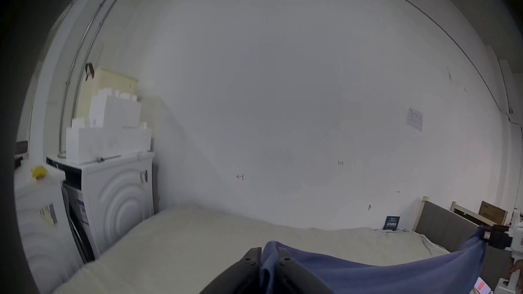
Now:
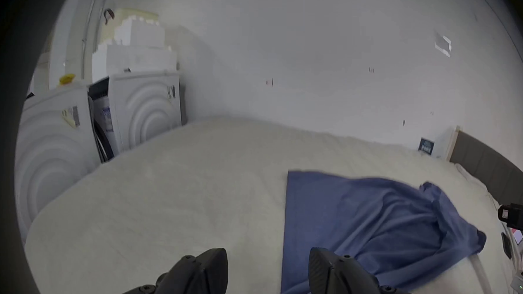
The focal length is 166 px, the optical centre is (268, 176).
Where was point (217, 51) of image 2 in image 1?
[191, 136]
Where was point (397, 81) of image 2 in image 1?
[365, 169]
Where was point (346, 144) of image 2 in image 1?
[310, 245]
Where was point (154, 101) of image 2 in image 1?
[127, 190]
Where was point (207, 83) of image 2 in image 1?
[180, 168]
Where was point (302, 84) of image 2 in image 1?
[271, 180]
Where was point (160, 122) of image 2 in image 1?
[133, 209]
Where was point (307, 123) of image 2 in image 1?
[274, 216]
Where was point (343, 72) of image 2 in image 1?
[312, 167]
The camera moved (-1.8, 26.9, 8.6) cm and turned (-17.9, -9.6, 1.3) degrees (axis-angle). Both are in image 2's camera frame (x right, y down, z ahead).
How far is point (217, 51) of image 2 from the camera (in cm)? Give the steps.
Same point in image 1: (191, 136)
Lens distortion: too large to triangulate
Depth ≈ 86.3 cm
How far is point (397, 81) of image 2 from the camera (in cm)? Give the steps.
Same point in image 1: (365, 169)
Lens distortion: too large to triangulate
Depth ≈ 76.8 cm
